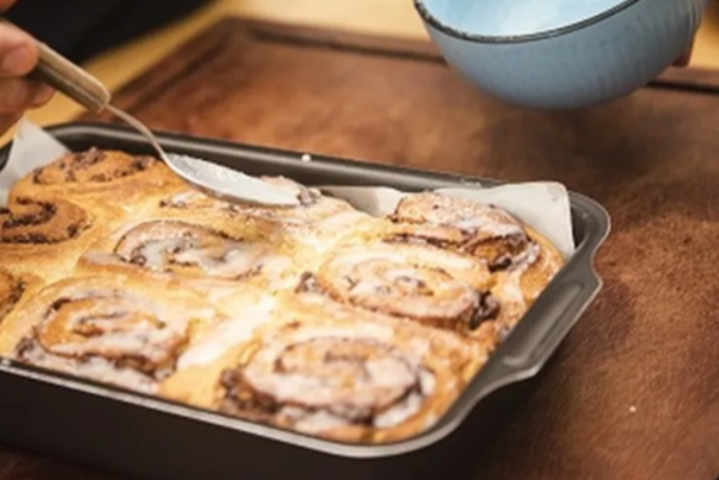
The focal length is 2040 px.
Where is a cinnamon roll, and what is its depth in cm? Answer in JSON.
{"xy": [342, 379], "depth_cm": 75.0}
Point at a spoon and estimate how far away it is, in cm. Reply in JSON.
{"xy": [101, 100], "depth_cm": 81.0}
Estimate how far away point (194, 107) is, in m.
1.111
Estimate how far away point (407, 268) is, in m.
0.820
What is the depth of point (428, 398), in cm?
74.6
